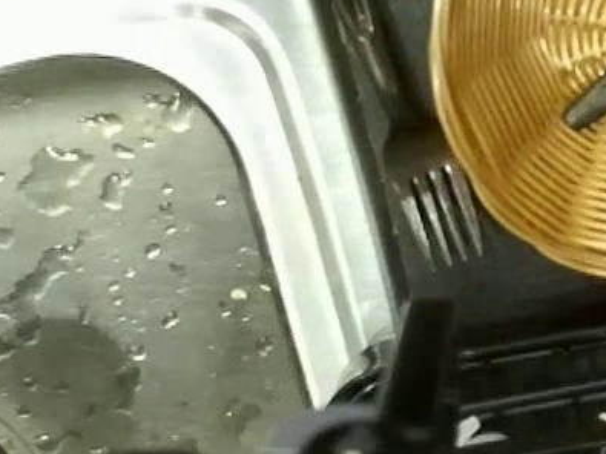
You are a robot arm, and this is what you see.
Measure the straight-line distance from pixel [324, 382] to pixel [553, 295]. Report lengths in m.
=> 0.090 m
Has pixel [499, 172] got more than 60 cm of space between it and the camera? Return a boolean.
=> False
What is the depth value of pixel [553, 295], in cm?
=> 40.1 cm
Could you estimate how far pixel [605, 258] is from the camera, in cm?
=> 34.6 cm
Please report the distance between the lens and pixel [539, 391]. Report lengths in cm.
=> 35.7 cm
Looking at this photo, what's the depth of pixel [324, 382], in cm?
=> 42.2 cm
